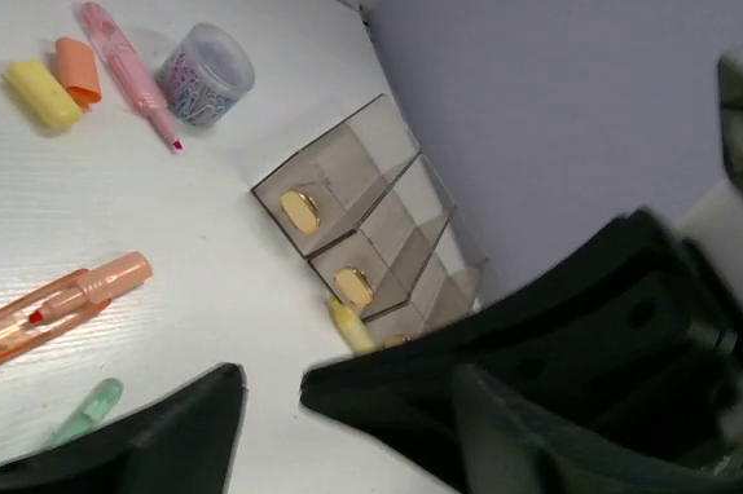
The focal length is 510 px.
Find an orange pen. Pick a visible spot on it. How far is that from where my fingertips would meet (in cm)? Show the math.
Where the fingertips would meet: at (344, 372), depth ≈ 14.9 cm
Orange pen: at (66, 303), depth ≈ 27.8 cm
Ahead = object depth - fingertip depth = 27.8 - 14.9 = 12.9 cm
Right of the fingertips ≈ -15.9 cm
Down from the fingertips ≈ -2.4 cm
Straight-line distance = sqrt(ahead^2 + right^2 + down^2) = sqrt(12.9^2 + (-15.9)^2 + (-2.4)^2) = 20.6 cm
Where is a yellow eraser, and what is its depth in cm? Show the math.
Location: (31, 80)
Opposite edges: (29, 104), (56, 81)
Apparent size = sqrt((56 - 29)^2 + (104 - 81)^2) = 35 px
Actual size ≈ 2.2 cm
Depth = focal length * actual size / apparent size = 510 * 2.2 / 35 = 32.1 cm
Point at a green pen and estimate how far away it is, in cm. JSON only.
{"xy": [104, 397], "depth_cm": 28.0}
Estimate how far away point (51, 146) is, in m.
0.311
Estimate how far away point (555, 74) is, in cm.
66.1
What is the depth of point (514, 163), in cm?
71.2
